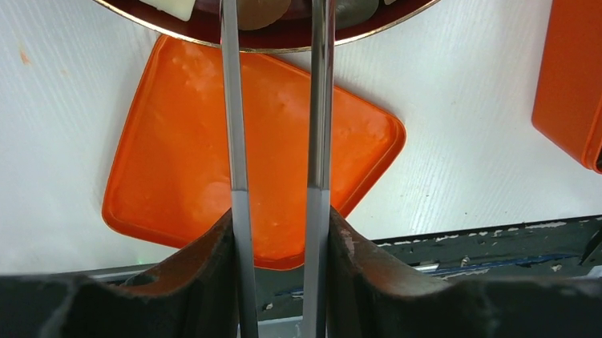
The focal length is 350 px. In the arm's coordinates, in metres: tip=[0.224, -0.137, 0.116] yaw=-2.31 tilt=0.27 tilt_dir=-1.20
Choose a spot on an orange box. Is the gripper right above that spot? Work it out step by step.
Orange box: pixel (577, 113)
Where the gripper would land: (263, 102)
Gap right in the image ≈ 0.204 m
Gap up in the image ≈ -0.003 m
Image right, in the arm's axes = (cos(yaw), sin(yaw)) = (cos(-2.31), sin(-2.31)) = (-0.674, -0.739)
Image up, in the arm's axes = (-sin(yaw), cos(yaw)) = (0.739, -0.674)
Move = gap right * image right + gap up * image up = 0.204 * (-0.674, -0.739) + (-0.003) * (0.739, -0.674) = (-0.140, -0.149) m
Target = tip + move = (0.224, -0.137) + (-0.140, -0.149) = (0.084, -0.286) m
Length of the move = sqrt((-0.140)^2 + (-0.149)^2) = 0.204 m
Lined up (within 0.02 m)? 0.204 >= 0.02, so no
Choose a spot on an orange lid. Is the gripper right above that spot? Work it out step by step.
Orange lid: pixel (167, 196)
Where the gripper would land: (263, 102)
Gap right in the image ≈ -0.079 m
Gap up in the image ≈ -0.078 m
Image right, in the arm's axes = (cos(yaw), sin(yaw)) = (cos(-2.31), sin(-2.31)) = (-0.674, -0.739)
Image up, in the arm's axes = (-sin(yaw), cos(yaw)) = (0.739, -0.674)
Move = gap right * image right + gap up * image up = -0.079 * (-0.674, -0.739) + (-0.078) * (0.739, -0.674) = (-0.004, 0.111) m
Target = tip + move = (0.224, -0.137) + (-0.004, 0.111) = (0.220, -0.026) m
Length of the move = sqrt((-0.004)^2 + 0.111^2) = 0.111 m
Lined up (within 0.02 m)? 0.111 >= 0.02, so no
